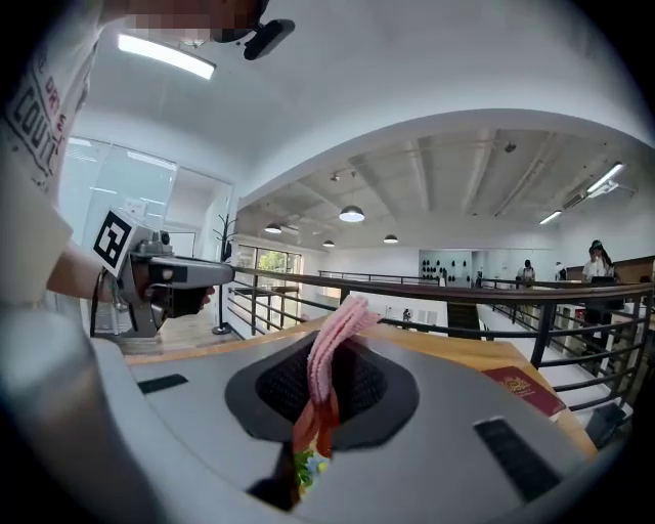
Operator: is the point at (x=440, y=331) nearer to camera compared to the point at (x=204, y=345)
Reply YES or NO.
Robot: YES
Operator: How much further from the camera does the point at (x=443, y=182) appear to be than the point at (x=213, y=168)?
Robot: 1.4 m
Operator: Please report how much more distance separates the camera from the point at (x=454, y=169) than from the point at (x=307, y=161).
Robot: 1.3 m
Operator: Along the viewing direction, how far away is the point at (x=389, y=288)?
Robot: 0.9 m
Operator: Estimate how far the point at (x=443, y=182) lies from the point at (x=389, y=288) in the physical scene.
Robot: 4.2 m
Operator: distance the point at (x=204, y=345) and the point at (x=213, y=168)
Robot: 2.4 m
